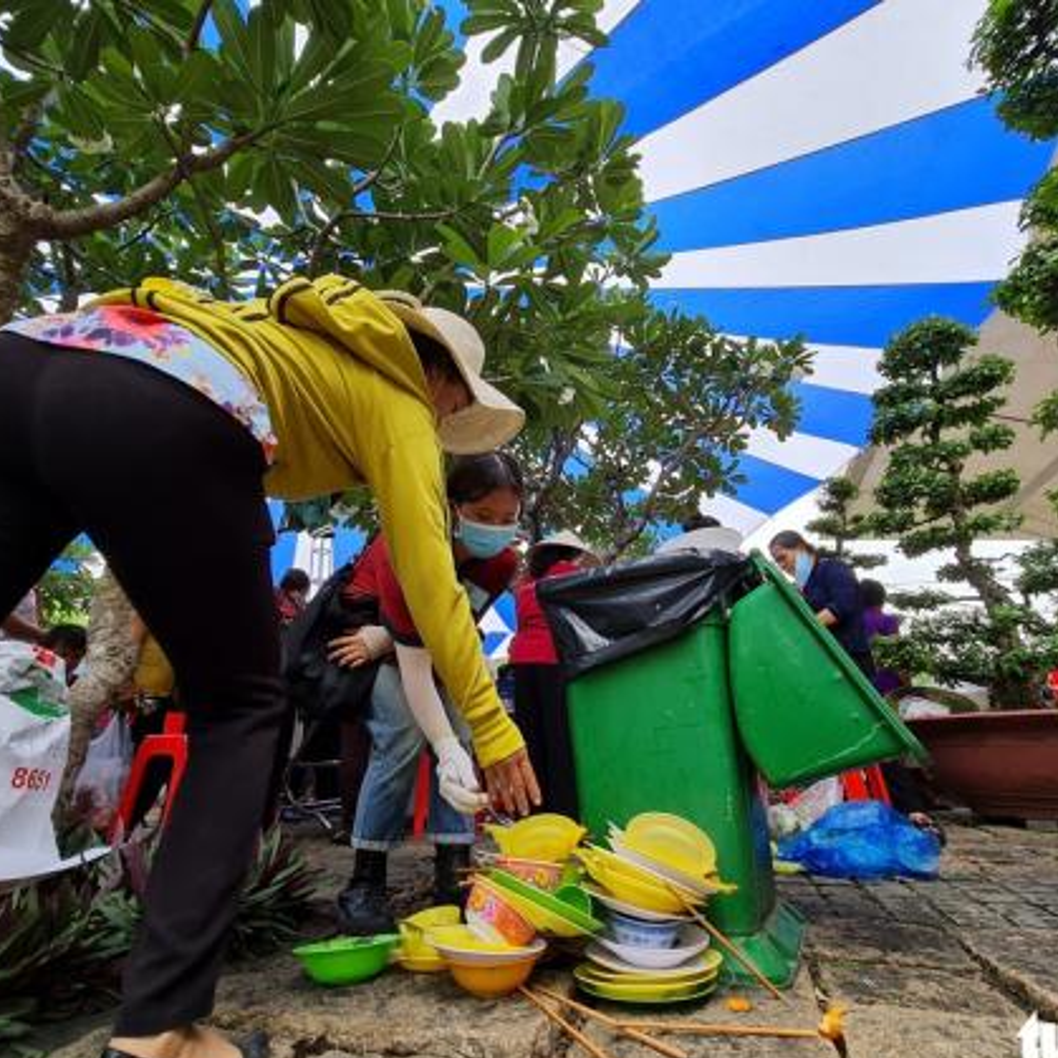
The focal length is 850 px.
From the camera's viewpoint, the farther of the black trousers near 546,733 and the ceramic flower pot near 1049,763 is the ceramic flower pot.
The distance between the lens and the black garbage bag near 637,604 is 193 cm.
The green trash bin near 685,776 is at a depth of 187 cm.
